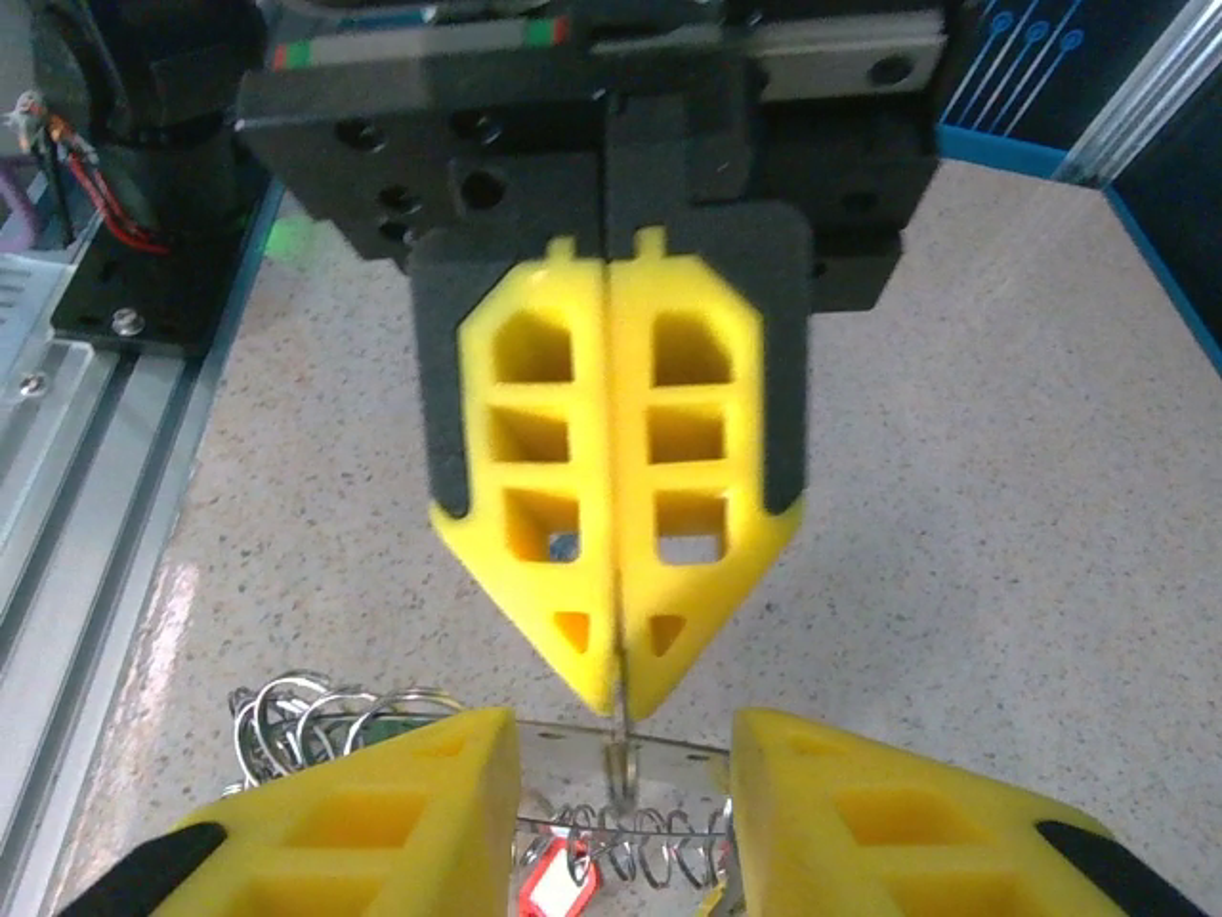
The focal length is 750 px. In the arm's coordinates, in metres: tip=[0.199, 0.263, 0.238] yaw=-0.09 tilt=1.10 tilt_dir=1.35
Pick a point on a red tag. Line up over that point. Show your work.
Red tag: pixel (554, 889)
Going straight down, the gripper lands at: (466, 914)
Gap right in the picture ~ 0.029 m
Gap up in the picture ~ 0.008 m
Picture right, in the arm's axes = (cos(yaw), sin(yaw)) = (cos(-0.09), sin(-0.09)) = (0.996, -0.090)
Picture up, in the arm's axes = (-sin(yaw), cos(yaw)) = (0.090, 0.996)
Move = gap right * picture right + gap up * picture up = 0.029 * (0.996, -0.090) + 0.008 * (0.090, 0.996) = (0.030, 0.005) m
Goal = tip + move = (0.199, 0.263) + (0.030, 0.005) = (0.229, 0.268) m
Length of the move = sqrt(0.030**2 + 0.005**2) = 0.030 m
Lined up already (within 0.02 m)? 0.030 >= 0.02, so no
